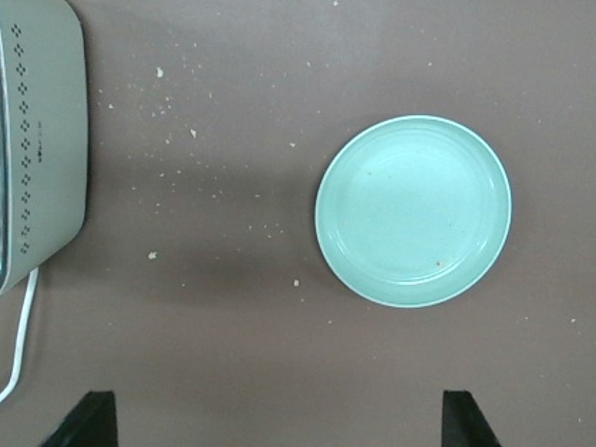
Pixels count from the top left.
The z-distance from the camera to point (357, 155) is 54.1 centimetres.
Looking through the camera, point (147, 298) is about 58.8 centimetres away.
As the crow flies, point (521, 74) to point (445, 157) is 11.1 centimetres.
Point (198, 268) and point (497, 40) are 37.8 centimetres apart.
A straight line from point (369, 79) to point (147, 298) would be 32.1 centimetres long.
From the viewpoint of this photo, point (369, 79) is 53.3 centimetres away.
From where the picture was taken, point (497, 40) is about 52.5 centimetres away.
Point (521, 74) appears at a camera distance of 53.5 centimetres.
